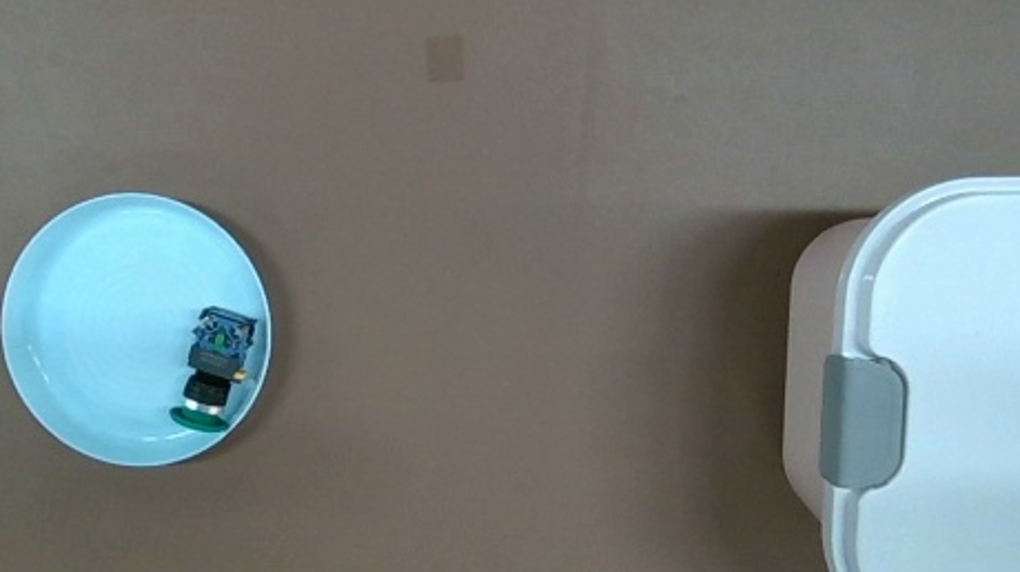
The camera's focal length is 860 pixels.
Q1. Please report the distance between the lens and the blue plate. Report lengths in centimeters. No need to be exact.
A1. 59 cm.

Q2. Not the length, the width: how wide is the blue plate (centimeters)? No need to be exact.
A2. 18 cm.

